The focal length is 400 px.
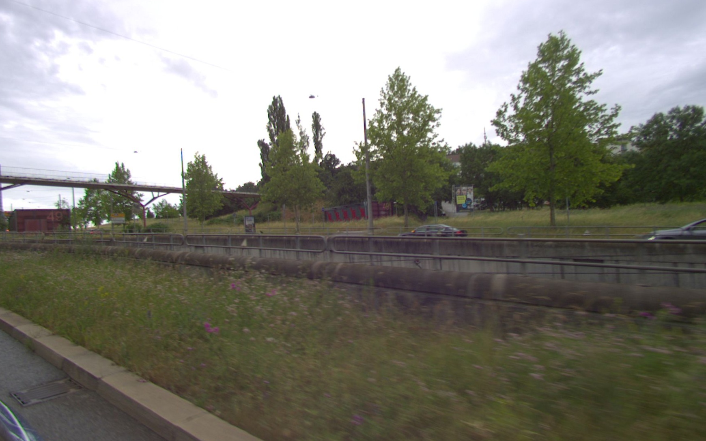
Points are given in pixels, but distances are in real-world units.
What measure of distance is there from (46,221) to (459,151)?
54019mm

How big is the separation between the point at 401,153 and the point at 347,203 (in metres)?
37.2

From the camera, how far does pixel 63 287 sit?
271 inches

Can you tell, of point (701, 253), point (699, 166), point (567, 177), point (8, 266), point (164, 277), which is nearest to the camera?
point (164, 277)

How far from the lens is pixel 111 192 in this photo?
2901 inches

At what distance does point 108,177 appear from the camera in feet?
230

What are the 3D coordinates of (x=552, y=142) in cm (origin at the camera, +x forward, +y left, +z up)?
(2876, -1389, 528)

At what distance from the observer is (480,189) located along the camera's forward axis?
2432 inches

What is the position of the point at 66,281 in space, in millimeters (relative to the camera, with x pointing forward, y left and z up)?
(7411, 5373, -1107)

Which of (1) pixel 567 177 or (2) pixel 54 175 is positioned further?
(2) pixel 54 175

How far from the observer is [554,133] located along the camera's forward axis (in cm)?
2762

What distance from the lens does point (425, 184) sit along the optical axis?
35.0m

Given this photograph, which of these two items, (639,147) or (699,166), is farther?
(639,147)

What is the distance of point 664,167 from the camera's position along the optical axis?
4807 cm

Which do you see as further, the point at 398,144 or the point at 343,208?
the point at 343,208

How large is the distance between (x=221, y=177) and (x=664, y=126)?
5645 centimetres

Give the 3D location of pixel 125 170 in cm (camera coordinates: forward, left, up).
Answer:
(7643, 4365, 940)

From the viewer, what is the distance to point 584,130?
88.5 feet

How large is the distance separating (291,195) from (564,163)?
84.0 feet

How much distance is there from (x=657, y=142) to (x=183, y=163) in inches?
2322

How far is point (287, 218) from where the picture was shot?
250ft

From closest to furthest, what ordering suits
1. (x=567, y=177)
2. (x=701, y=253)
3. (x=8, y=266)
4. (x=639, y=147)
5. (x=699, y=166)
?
(x=8, y=266), (x=701, y=253), (x=567, y=177), (x=699, y=166), (x=639, y=147)

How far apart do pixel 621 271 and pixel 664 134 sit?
4622 centimetres
